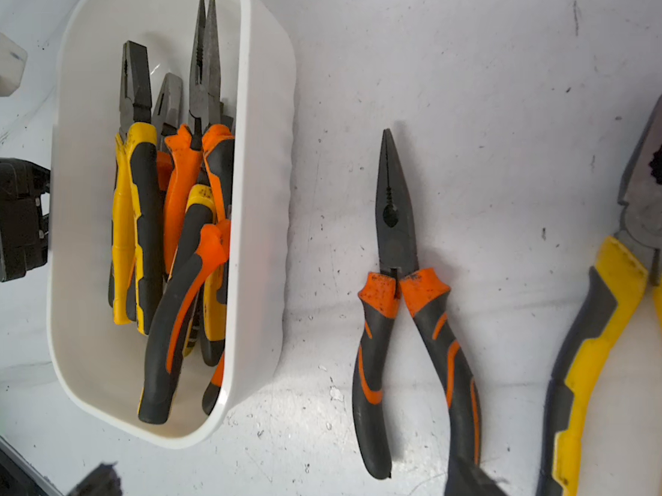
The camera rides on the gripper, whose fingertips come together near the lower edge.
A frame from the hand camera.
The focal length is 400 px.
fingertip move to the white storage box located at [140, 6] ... Left by 94 millimetres, up by 107 millimetres and forward by 230 millimetres.
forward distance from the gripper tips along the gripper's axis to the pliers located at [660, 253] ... 67 millimetres.
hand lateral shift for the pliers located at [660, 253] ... Right by 132 millimetres.
